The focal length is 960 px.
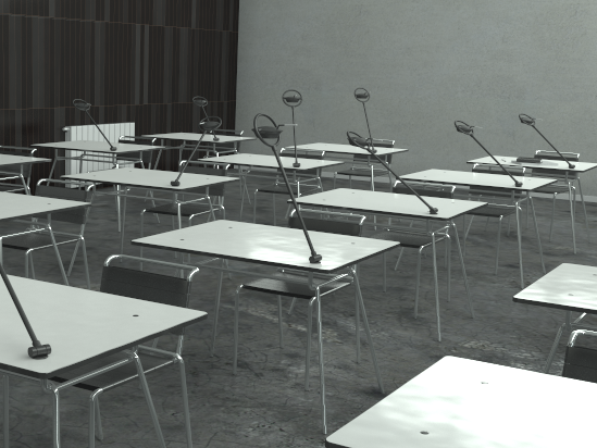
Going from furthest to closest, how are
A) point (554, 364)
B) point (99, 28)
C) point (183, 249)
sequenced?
point (99, 28) > point (554, 364) > point (183, 249)

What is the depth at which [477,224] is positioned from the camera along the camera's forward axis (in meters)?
8.75

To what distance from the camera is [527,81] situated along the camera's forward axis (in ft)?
35.0

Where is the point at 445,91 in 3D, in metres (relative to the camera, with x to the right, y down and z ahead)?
(1.67, -1.51, 11.10)

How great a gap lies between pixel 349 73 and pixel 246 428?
8.37 meters

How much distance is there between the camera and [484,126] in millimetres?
10945

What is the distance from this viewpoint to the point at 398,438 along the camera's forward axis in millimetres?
1954

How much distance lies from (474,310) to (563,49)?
18.5 ft

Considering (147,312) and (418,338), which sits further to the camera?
(418,338)

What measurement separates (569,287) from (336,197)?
2.18 m

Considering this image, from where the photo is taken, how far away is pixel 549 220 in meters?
9.15

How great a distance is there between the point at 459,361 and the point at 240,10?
404 inches

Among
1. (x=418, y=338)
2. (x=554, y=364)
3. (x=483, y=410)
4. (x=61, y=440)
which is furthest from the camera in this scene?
(x=418, y=338)

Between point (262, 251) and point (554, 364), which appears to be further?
point (554, 364)

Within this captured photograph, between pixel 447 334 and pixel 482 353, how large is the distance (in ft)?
1.13

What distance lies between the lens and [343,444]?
6.27 feet

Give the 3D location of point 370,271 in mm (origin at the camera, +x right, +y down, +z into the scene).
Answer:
(485, 320, 6595)

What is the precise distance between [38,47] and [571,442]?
8.01 metres

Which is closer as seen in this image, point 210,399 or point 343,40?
point 210,399

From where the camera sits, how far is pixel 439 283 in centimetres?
632

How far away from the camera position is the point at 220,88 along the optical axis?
12029 millimetres

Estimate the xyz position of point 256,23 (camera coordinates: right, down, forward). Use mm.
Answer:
(-537, -2538, 12124)

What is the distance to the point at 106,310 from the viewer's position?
2808mm
